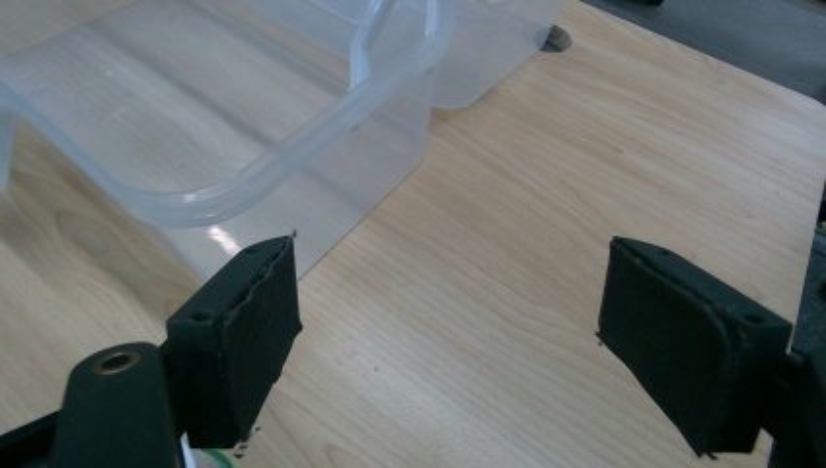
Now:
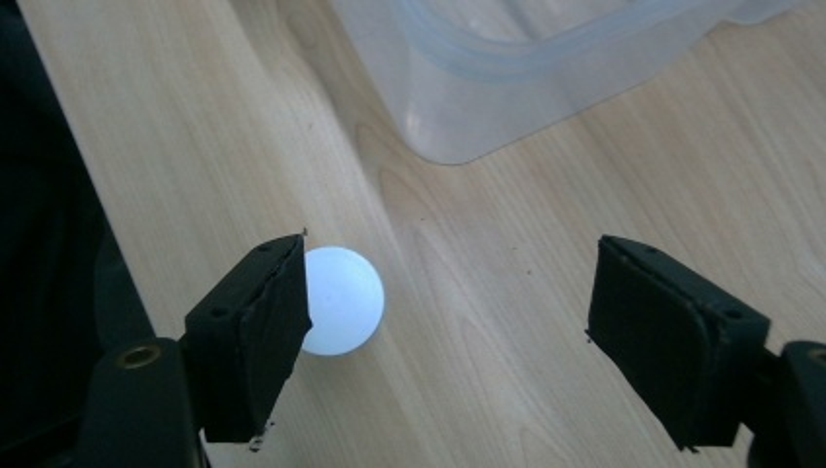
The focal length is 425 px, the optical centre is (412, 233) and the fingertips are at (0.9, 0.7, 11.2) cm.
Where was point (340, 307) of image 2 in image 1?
out of view
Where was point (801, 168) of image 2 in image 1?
[560, 187]
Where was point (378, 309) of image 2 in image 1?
out of view
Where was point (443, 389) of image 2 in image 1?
out of view
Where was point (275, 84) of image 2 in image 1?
[70, 300]
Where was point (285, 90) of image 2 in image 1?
[82, 302]
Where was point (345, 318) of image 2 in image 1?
out of view
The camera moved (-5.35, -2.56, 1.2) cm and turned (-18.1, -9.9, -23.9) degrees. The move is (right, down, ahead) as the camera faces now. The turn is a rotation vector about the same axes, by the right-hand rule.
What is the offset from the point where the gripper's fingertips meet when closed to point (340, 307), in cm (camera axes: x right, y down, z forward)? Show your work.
Same point in image 1: out of view, so can't triangulate
Depth by eye ~ 15.7 cm
Right of the camera = (x - centre x) * depth / focal length = (340 - 412) * 15.7 / 425 = -2.7 cm
Down from the camera = (y - centre y) * depth / focal length = (307 - 233) * 15.7 / 425 = 2.7 cm
Offset = (right, down, depth) - fingertips = (-2.7, 2.7, 15.7) - (0.9, 0.7, 11.2) = (-3.6, 2.0, 4.5) cm
Would the fingertips close on that exact spot? no
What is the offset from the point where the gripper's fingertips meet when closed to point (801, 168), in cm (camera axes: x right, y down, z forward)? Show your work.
Same point in image 1: (560, 187)
Lens distortion: small
Without the rotation = (560, 187) rotated by (18.1, 9.9, 23.9) degrees = (698, 129)
Parallax in x = 698 - 801 = -103 px
Pixels from centre = 698 - 412 = 286 px
Depth = (focal length * move right - pixels from centre * move ahead) / parallax = (425 * (-5.35) - 286 * 1.2) / (-103) = (-2273.75 - 343.2) / (-103) = -2616.95 / (-103) = 25.4 cm
Right of the camera ~ 23.5 cm
Down from the camera ~ -3.9 cm
Offset = (right, down, depth) - fingertips = (23.5, -3.9, 25.4) - (0.9, 0.7, 11.2) = (22.6, -4.6, 14.2) cm
Would the fingertips close on that exact spot? no
